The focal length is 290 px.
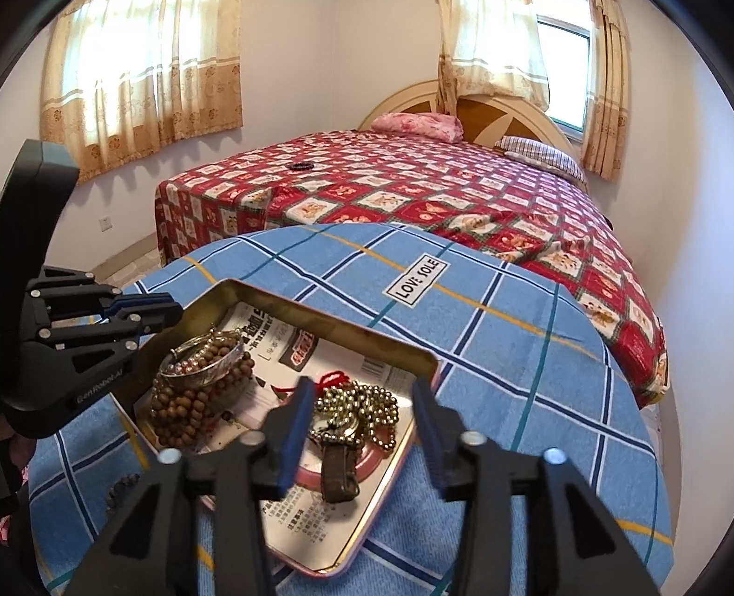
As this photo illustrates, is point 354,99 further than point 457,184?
Yes

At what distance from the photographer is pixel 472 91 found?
1604 millimetres

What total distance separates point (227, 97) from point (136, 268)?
137.4cm

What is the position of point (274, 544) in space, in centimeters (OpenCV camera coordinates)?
(-5.2, 14.1, 11.1)

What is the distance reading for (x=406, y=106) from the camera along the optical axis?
1.973 metres

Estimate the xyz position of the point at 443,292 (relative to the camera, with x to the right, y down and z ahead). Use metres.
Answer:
(0.082, -0.007, 0.298)

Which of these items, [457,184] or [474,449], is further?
[457,184]

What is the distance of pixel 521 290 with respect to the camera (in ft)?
0.980

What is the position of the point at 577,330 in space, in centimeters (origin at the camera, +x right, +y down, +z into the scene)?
(22.9, 3.2, 24.6)

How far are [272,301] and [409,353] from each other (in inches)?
4.67

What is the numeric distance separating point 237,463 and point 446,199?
58.4cm

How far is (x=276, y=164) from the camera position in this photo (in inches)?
34.87

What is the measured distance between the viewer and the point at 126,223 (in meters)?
1.346

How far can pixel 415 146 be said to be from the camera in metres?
1.312

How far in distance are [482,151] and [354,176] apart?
54.19 inches

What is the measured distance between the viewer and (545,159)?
138.5 centimetres

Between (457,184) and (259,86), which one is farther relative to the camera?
(259,86)

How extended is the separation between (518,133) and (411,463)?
2.273 m

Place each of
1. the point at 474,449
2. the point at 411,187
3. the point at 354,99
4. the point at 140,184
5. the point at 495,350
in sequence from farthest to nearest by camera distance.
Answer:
the point at 354,99
the point at 140,184
the point at 411,187
the point at 495,350
the point at 474,449

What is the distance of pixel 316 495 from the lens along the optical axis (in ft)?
0.462

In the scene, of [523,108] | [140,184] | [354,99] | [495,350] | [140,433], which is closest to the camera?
[140,433]

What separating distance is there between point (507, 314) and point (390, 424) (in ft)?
0.579

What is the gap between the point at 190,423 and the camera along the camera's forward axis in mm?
147
